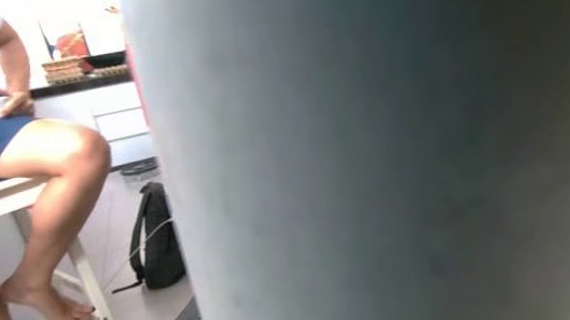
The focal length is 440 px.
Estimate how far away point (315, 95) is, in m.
0.051
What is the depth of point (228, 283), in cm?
6.3
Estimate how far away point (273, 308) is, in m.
0.061
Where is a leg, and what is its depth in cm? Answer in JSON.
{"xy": [68, 153], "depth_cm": 95.7}
